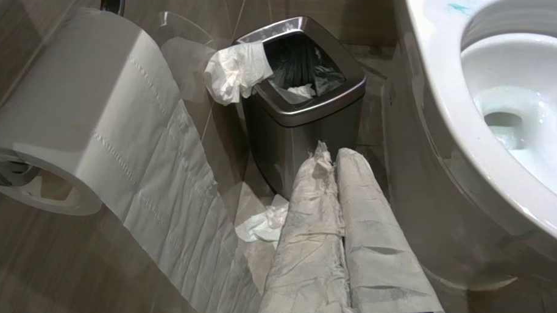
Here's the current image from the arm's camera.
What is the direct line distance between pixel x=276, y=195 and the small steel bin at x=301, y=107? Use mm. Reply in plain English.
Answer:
About 289 millimetres apart.
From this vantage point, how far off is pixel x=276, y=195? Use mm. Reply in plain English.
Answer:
Looks like 878 millimetres.
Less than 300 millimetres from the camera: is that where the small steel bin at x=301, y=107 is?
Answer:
no
